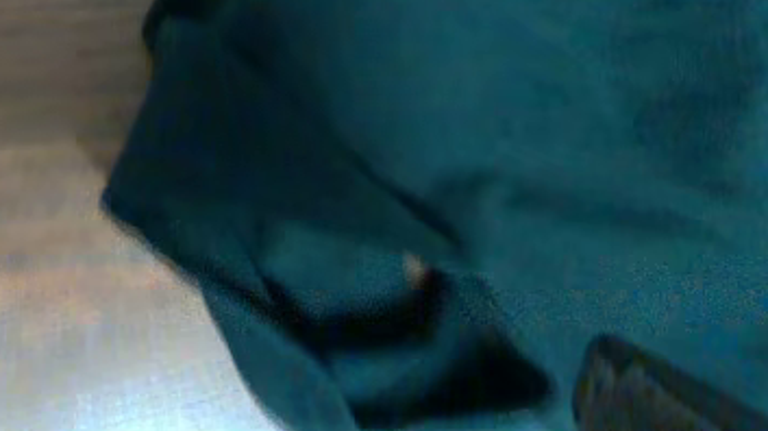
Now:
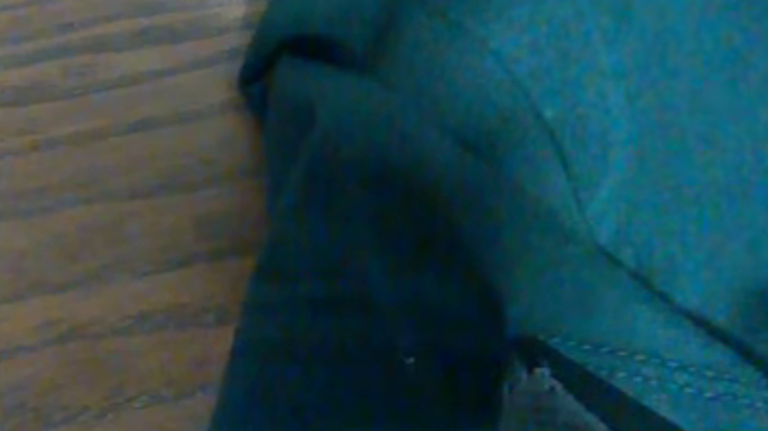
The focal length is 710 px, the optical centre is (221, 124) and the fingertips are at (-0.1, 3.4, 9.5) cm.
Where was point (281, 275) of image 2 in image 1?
[150, 121]
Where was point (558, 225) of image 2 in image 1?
[304, 117]
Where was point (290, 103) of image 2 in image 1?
[165, 41]
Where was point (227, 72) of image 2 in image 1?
[137, 26]
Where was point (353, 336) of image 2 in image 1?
[181, 160]
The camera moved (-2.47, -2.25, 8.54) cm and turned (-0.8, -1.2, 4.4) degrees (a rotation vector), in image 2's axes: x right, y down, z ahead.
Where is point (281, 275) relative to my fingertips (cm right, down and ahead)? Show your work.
Match in image 1: (150, 121)
Lens distortion: small
Corrected for the turn = (150, 121) rotated by (0.8, 1.2, -4.4) degrees = (165, 116)
Disparity in y = 116 - 275 = -159 px
Pixels from centre = 116 - 124 = -8 px
Depth = (focal length · move down - pixels from centre · move ahead) / disparity = (710 · (-2.25) - (-8) · 8.54) / (-159) = (-1597.5 - (-68.32)) / (-159) = -1529.18 / (-159) = 9.6 cm
Right of the camera = (x - centre x) · depth / focal length = (281 - 221) · 9.6 / 710 = 0.8 cm
Down from the camera = (y - centre y) · depth / focal length = (275 - 124) · 9.6 / 710 = 2.0 cm
From the fingertips = (right, down, depth) - fingertips = (0.8, 2.0, 9.6) - (-0.1, 3.4, 9.5) = (0.9, -1.4, 0.1) cm
Would the fingertips close on that exact spot? maybe
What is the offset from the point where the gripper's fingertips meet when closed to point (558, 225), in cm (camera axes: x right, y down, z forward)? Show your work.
Match in image 1: (304, 117)
Lens distortion: small
Corrected for the turn = (304, 117) rotated by (0.8, 1.2, -4.4) degrees = (318, 100)
Disparity in x = 318 - 558 = -240 px
Pixels from centre = 318 - 221 = 97 px
Depth = (focal length · move right - pixels from centre · move ahead) / disparity = (710 · (-2.47) - 97 · 8.54) / (-240) = (-1753.7 - 828.38) / (-240) = -2582.08 / (-240) = 10.8 cm
Right of the camera = (x - centre x) · depth / focal length = (558 - 221) · 10.8 / 710 = 5.1 cm
Down from the camera = (y - centre y) · depth / focal length = (225 - 124) · 10.8 / 710 = 1.5 cm
From the fingertips = (right, down, depth) - fingertips = (5.1, 1.5, 10.8) - (-0.1, 3.4, 9.5) = (5.2, -1.9, 1.3) cm
Would the fingertips close on that exact spot? no
